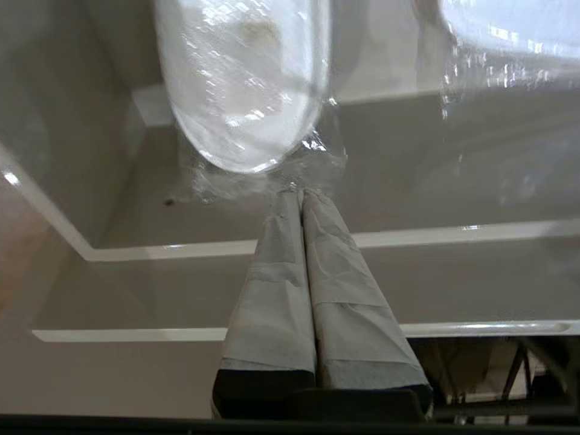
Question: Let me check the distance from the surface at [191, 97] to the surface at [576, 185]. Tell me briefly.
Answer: Around 259 millimeters, point to point.

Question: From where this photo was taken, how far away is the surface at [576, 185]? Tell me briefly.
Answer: Its depth is about 267 millimeters.

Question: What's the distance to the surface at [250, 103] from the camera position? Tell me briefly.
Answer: I'd estimate 258 millimeters.

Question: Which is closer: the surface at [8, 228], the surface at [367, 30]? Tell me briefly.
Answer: Closer: the surface at [367, 30]

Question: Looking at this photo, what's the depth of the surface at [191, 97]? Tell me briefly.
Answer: Around 261 millimeters.

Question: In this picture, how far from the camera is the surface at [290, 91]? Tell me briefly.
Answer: I'd estimate 258 millimeters.

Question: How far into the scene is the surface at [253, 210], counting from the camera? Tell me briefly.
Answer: 284 millimeters, roughly.

